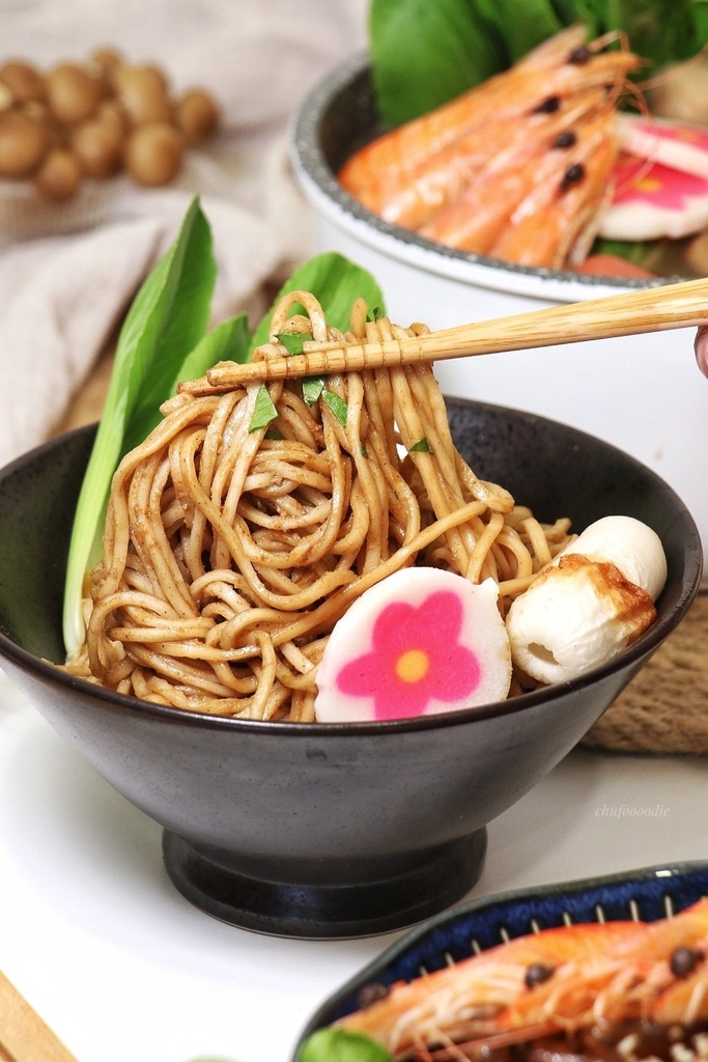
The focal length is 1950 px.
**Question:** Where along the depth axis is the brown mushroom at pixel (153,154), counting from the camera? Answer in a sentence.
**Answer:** The distance from the camera to the brown mushroom at pixel (153,154) is 82.4 centimeters.

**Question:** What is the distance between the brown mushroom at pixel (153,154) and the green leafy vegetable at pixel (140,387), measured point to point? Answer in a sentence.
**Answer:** In the real scene, the brown mushroom at pixel (153,154) and the green leafy vegetable at pixel (140,387) are separated by 29.3 centimeters, point to point.

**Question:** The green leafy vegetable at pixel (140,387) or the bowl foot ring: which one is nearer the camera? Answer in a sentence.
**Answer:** Between the green leafy vegetable at pixel (140,387) and the bowl foot ring, the one closer to the camera is the bowl foot ring.

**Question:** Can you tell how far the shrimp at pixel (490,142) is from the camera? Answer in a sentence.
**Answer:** The shrimp at pixel (490,142) has a depth from the camera of 67.4 centimeters.

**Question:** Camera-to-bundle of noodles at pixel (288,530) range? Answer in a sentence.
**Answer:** Seen from the camera, the bundle of noodles at pixel (288,530) lies at a depth of 48.9 centimeters.

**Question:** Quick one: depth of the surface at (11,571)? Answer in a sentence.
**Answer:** From the viewpoint of this photo, the surface at (11,571) is 50.9 centimeters away.

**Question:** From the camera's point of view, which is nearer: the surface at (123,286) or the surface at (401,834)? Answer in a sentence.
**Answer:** Depth-wise, of the surface at (123,286) and the surface at (401,834), the nearer is the surface at (401,834).

